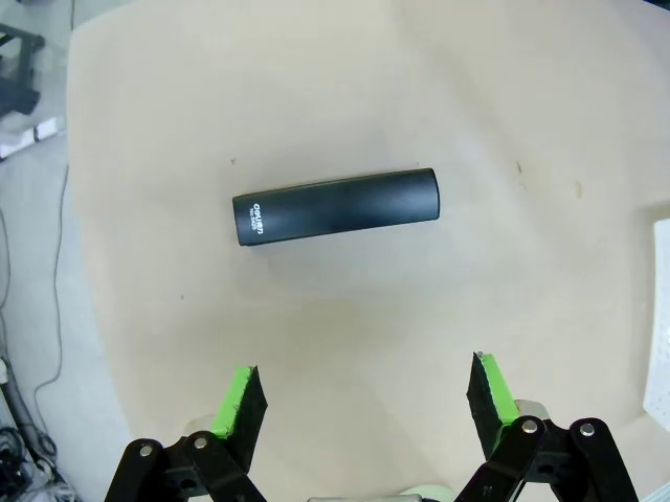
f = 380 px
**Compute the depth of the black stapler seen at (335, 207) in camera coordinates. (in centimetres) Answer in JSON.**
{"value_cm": 19}

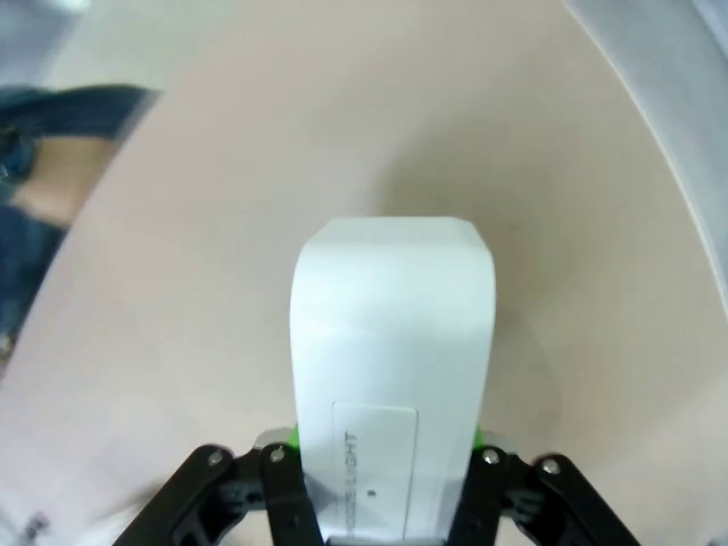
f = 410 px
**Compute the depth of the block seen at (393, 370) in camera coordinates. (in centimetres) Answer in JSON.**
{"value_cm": 9}

